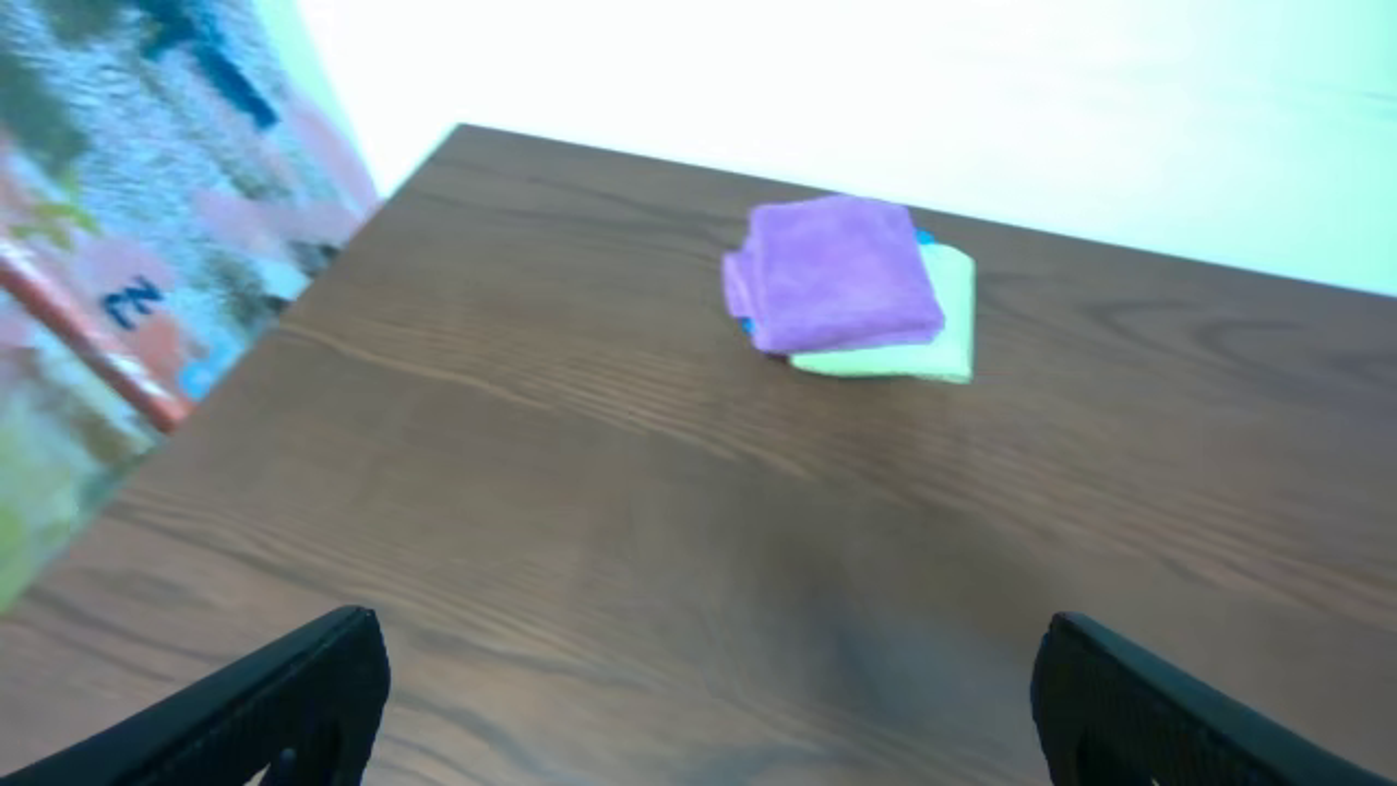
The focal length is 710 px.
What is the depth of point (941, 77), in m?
0.660
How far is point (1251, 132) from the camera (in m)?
0.608
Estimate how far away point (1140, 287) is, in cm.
65.9
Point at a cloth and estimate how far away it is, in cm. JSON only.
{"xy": [826, 284], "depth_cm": 56.4}
